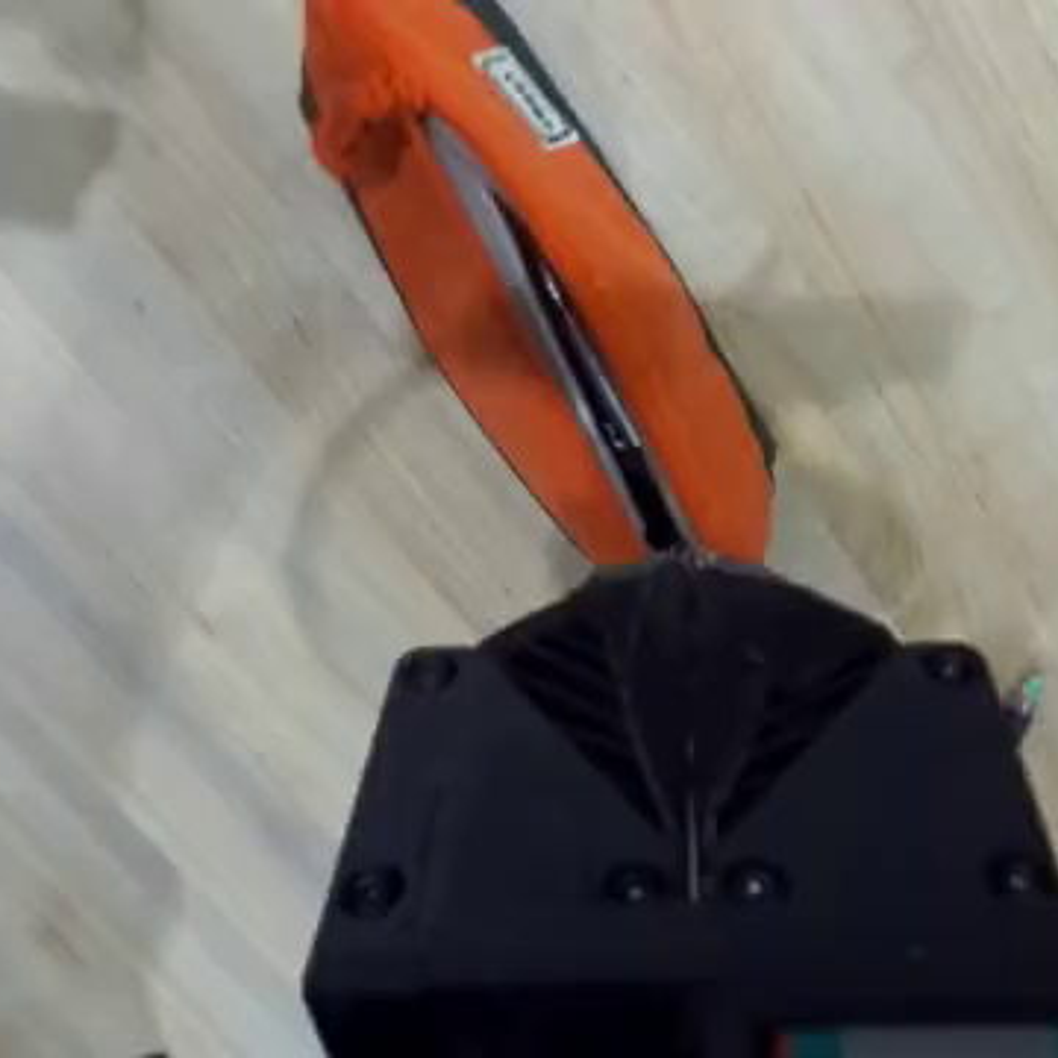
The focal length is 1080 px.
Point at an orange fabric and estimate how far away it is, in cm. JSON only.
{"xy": [392, 48], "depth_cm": 29.0}
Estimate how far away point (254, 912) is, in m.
0.42
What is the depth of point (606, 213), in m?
0.34
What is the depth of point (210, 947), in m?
0.42
